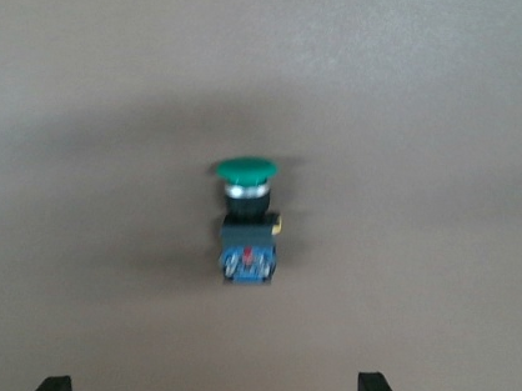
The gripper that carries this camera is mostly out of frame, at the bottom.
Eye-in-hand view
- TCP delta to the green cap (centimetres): 1 right, 7 up and 15 forward
